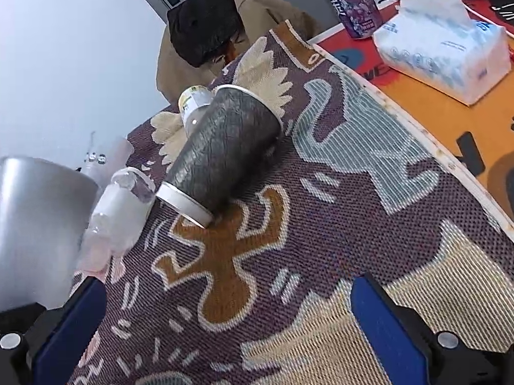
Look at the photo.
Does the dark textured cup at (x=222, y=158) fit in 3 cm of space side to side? Nope
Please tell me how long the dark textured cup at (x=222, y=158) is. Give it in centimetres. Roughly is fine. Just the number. 13
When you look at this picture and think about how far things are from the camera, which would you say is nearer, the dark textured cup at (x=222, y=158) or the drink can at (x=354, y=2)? dark textured cup
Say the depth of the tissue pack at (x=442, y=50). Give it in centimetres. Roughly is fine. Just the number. 21
